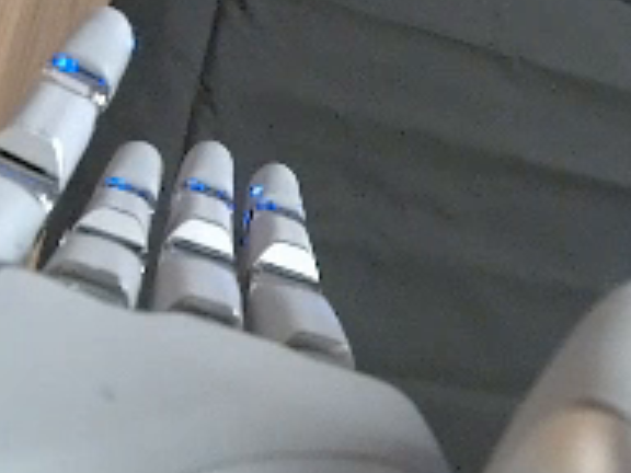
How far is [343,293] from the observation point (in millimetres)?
663

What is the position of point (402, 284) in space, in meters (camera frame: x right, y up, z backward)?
(0.081, -0.037, -0.676)

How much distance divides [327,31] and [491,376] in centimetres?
33.8

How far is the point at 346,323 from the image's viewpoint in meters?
0.668

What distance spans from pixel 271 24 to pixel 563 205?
0.326 meters

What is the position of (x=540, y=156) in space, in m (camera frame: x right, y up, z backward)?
(0.219, 0.074, -0.694)

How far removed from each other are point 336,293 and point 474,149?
18.1cm

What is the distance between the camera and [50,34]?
0.388m

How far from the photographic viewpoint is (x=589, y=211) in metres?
0.710

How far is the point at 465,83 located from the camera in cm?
67.0

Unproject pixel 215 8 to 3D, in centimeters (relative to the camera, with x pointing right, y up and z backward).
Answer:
(-8.5, 18.2, -60.7)

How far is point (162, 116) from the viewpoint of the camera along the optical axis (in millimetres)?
606

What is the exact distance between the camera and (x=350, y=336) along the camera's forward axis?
0.670 meters

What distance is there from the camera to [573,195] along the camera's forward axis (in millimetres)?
705

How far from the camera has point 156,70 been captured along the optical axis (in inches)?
23.62

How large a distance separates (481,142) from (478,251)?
95mm
